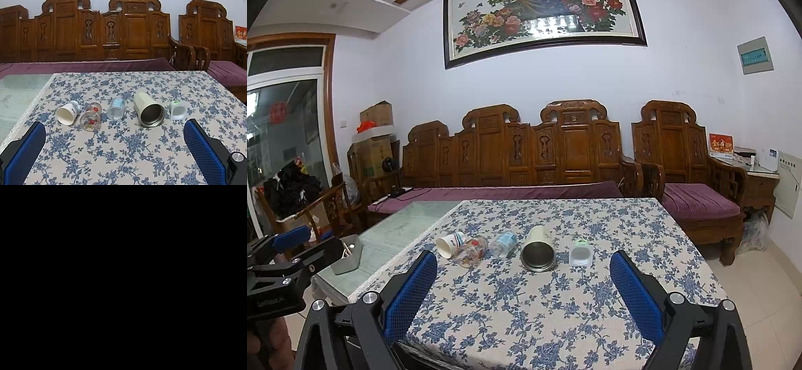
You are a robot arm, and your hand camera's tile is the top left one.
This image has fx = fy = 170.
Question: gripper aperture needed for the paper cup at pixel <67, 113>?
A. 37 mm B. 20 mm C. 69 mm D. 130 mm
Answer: C

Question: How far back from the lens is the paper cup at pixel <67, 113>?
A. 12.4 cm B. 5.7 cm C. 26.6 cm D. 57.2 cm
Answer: D

